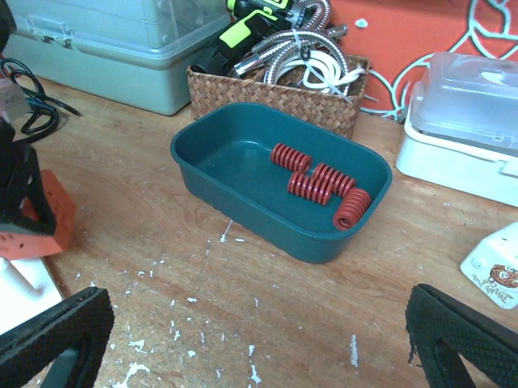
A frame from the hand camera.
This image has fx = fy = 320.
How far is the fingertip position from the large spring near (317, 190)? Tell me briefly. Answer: approx 0.296 metres
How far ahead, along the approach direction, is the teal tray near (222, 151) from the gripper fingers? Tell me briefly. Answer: 0.363 metres more.
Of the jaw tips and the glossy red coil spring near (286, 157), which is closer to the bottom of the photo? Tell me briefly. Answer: The jaw tips are closer to the bottom edge than the glossy red coil spring near (286, 157).
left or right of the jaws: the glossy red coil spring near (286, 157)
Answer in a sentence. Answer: That's right.
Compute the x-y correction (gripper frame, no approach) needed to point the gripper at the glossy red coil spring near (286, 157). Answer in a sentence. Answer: It's 0.034 metres right and 0.076 metres down in the gripper's frame.
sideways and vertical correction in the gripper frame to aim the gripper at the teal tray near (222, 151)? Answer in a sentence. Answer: The alignment correction needed for the teal tray near (222, 151) in gripper coordinates is 0.057 metres left and 0.081 metres down.
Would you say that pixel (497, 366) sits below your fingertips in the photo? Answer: Yes.
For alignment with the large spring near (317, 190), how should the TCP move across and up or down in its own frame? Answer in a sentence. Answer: To center the large spring near (317, 190) on the tool axis, the gripper moves 0.068 metres right and 0.096 metres down.
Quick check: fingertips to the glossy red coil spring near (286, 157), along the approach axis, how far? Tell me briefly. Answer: Something like 0.330 metres.
